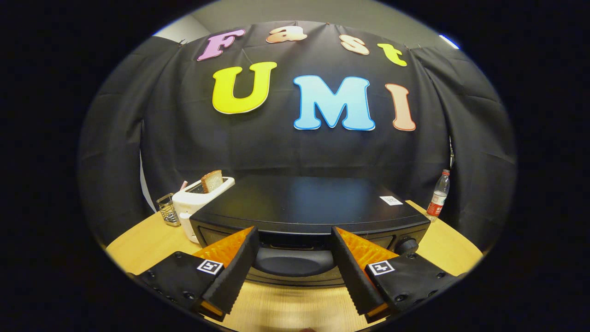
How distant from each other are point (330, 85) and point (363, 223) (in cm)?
65.1

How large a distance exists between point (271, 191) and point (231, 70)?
715 millimetres

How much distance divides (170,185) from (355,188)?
84.0 centimetres

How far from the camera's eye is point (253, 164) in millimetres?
605

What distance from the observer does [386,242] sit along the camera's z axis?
145 mm

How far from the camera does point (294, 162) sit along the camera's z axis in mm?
610

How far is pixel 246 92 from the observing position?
54.9 centimetres

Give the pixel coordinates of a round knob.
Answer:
(406, 245)

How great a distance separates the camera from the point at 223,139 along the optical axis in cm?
57.8

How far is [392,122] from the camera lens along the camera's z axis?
1.927 ft

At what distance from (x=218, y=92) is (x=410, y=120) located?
0.961m

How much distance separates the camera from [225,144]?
582 mm

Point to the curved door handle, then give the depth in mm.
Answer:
[295, 263], 114 mm

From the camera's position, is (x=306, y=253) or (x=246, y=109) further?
(x=246, y=109)

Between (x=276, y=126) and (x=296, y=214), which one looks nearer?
(x=296, y=214)

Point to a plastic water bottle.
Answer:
[438,196]

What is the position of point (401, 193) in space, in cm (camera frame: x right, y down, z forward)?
(54.1, 13.0, 66.1)

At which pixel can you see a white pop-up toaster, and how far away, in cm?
[198, 200], 26.1 cm

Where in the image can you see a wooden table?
[138, 244]

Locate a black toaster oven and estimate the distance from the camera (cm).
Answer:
(304, 203), 21.5 cm

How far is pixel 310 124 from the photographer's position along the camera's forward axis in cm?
58.4

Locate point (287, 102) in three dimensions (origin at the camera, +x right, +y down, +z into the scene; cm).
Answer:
(-4.6, -33.0, 56.5)

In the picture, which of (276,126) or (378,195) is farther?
(276,126)
